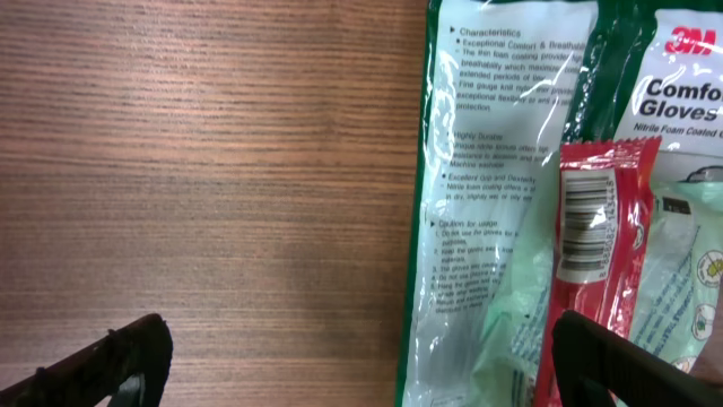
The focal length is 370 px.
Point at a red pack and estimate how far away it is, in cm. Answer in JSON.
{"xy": [606, 169], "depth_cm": 9.9}
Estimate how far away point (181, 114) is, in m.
0.14
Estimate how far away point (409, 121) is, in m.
0.14
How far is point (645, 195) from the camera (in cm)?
10.4
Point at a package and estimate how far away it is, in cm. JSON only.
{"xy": [505, 45], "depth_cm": 12.4}
